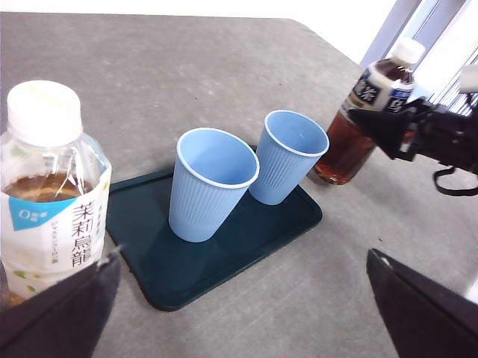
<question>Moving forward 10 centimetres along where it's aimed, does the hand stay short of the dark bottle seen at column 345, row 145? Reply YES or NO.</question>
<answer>YES</answer>
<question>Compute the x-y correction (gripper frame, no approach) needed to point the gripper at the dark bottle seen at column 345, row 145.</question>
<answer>Right 14 centimetres, then down 5 centimetres</answer>
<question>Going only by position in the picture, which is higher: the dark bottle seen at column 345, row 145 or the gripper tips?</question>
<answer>The dark bottle seen at column 345, row 145</answer>
